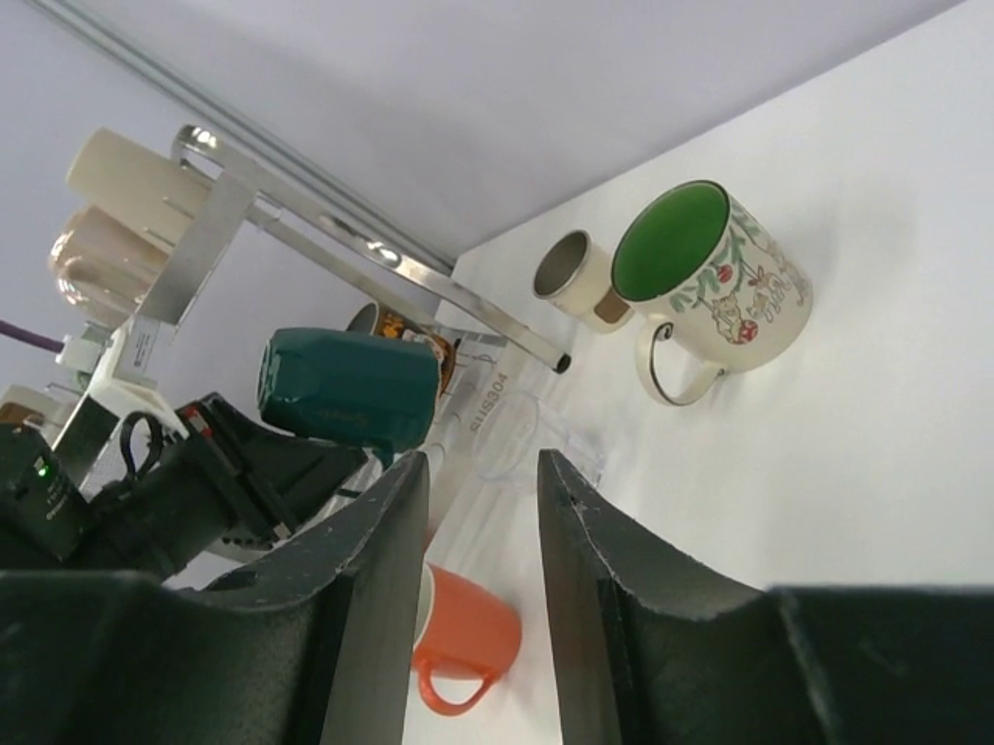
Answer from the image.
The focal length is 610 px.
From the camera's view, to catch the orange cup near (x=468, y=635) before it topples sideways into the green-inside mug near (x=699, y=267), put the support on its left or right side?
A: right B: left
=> A
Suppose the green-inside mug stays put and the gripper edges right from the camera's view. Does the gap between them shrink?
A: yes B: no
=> A
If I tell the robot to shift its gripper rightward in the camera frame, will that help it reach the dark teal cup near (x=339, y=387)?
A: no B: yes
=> A
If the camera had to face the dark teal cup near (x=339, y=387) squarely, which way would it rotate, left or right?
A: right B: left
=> B
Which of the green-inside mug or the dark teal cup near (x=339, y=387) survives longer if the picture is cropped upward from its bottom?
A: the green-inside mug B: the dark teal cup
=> A
